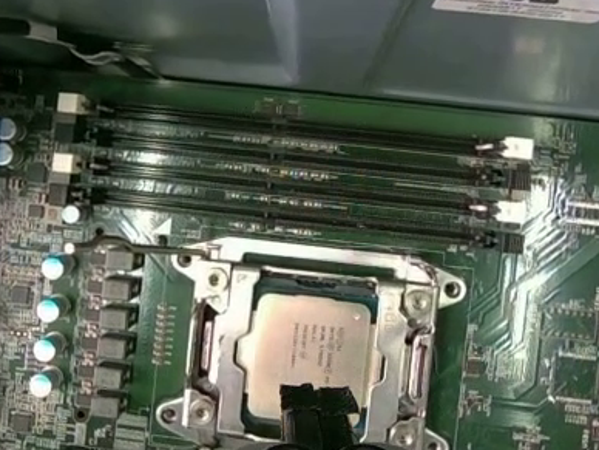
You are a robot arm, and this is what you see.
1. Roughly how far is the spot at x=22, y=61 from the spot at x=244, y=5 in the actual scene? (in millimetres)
About 115 mm.
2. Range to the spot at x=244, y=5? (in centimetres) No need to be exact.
Maybe 14 cm.
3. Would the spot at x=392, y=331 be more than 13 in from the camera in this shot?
No.
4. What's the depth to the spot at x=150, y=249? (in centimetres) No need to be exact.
The spot at x=150, y=249 sits about 21 cm away.
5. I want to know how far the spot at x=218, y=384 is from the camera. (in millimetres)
213 mm from the camera.
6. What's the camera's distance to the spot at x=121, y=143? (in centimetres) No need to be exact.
Approximately 21 cm.
